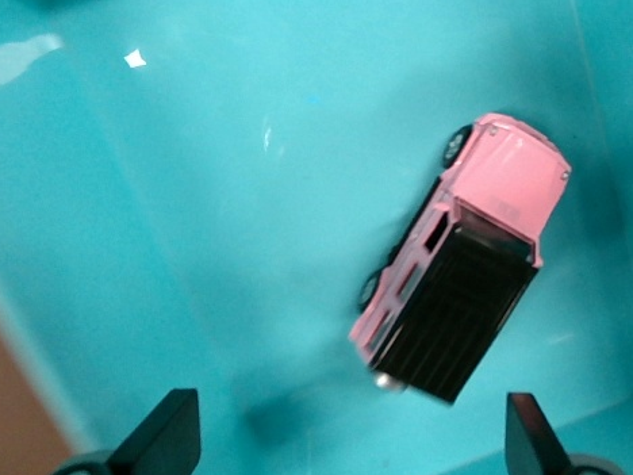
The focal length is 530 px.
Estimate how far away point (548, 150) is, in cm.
22.4
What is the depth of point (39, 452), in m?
0.256
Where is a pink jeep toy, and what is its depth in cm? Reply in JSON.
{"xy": [451, 284], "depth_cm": 21.1}
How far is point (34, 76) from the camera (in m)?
0.194
